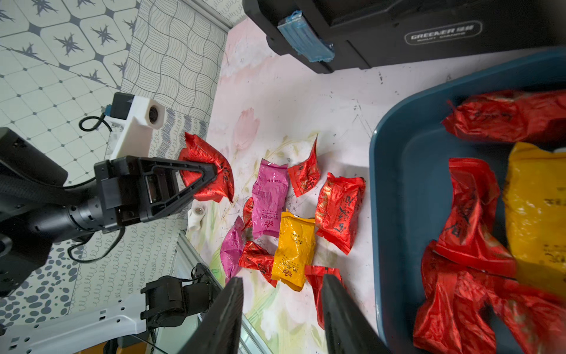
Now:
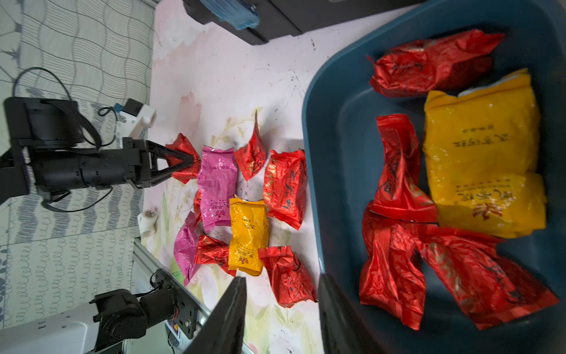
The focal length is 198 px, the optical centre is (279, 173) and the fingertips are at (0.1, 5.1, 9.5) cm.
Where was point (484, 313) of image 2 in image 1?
out of view
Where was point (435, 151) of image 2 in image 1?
[520, 203]
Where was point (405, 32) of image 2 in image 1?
[493, 82]
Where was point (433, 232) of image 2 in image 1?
[512, 288]
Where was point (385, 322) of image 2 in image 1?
out of view
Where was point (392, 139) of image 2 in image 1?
[465, 183]
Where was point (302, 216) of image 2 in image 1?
[353, 241]
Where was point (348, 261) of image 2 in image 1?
[402, 298]
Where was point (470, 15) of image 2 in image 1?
out of view
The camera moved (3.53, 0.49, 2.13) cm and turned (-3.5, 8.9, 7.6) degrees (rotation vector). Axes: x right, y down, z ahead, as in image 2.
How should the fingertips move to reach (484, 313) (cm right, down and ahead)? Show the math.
In image 1: out of view, so can't triangulate
Estimated depth ≈ 15.4 cm
Right of the camera ≈ 15.9 cm
Down from the camera ≈ 10.2 cm
Offset = (right, down, depth) - fingertips = (15.9, 10.2, 15.4) - (0.1, 5.1, 9.5) = (15.8, 5.1, 5.9) cm
Between the fingers? no
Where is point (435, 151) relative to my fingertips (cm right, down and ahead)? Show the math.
In image 1: (520, 203)
Lens distortion: small
Corrected for the turn = (520, 203) rotated by (3.5, -8.9, -7.6) degrees = (456, 162)
Parallax in x = 456 - 435 = 21 px
Pixels from centre = 456 - 279 = 177 px
Depth = (focal length × move right - pixels from centre × move ahead) / parallax = (198 × 3.53 - 177 × 2.13) / 21 = (698.94 - 377.01) / 21 = 321.93 / 21 = 15.3 cm
Right of the camera = (x - centre x) × depth / focal length = (435 - 279) × 15.3 / 198 = 12.1 cm
Down from the camera = (y - centre y) × depth / focal length = (151 - 173) × 15.3 / 198 = -1.7 cm
Offset = (right, down, depth) - fingertips = (12.1, -1.7, 15.3) - (0.1, 5.1, 9.5) = (12.0, -6.8, 5.8) cm
Between the fingers? no
